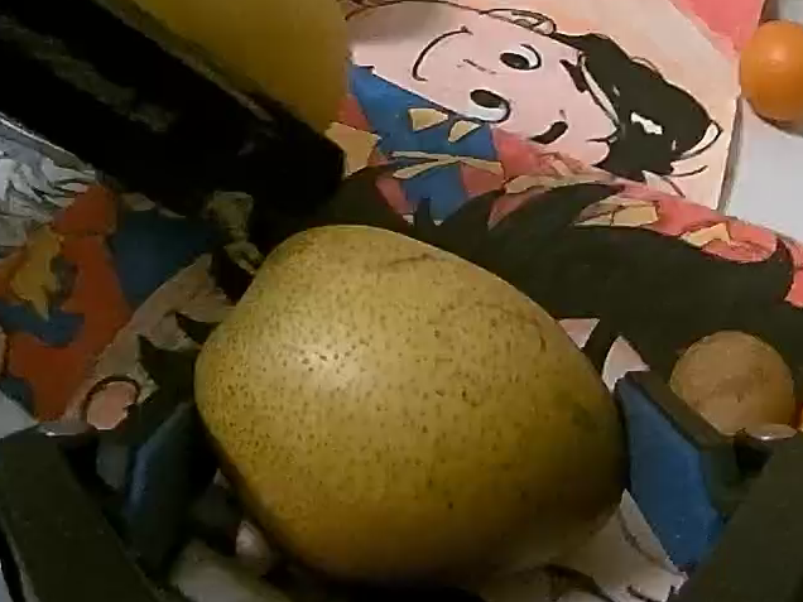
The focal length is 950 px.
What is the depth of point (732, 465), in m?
0.102
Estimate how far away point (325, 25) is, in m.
0.211
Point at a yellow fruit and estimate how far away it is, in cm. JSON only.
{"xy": [397, 410], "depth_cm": 11.3}
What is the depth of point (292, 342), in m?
0.120
